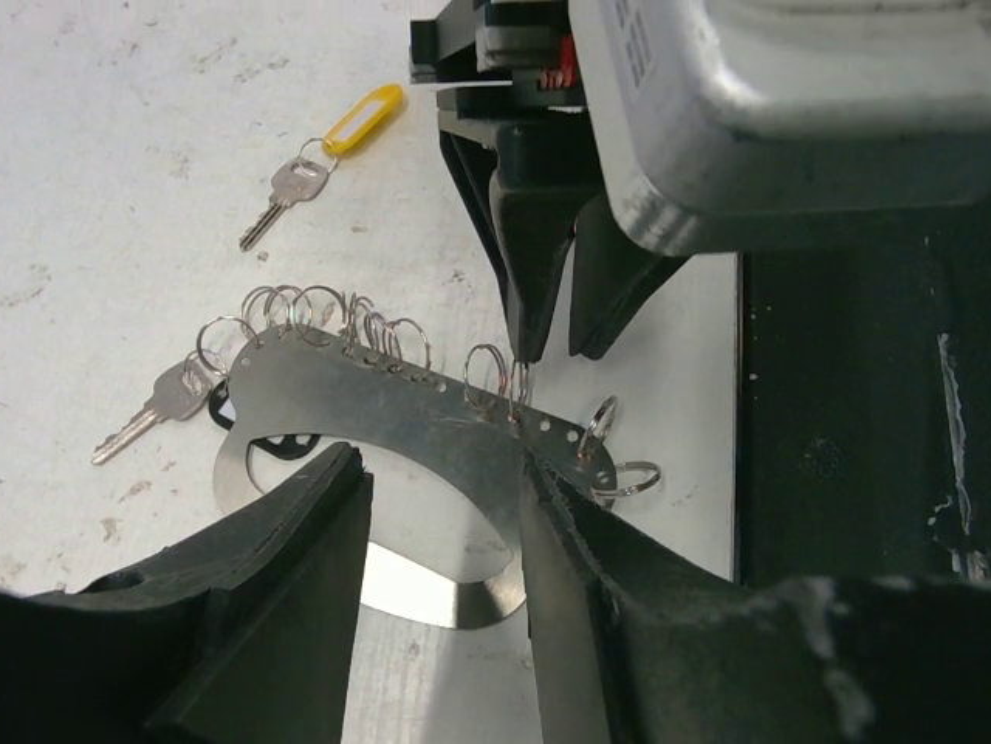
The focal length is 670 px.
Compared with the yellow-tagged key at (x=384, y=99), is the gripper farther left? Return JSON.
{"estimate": false}
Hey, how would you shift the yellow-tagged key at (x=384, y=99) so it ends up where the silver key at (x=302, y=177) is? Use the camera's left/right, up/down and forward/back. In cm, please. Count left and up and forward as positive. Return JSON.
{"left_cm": 4, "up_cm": -4, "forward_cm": -1}
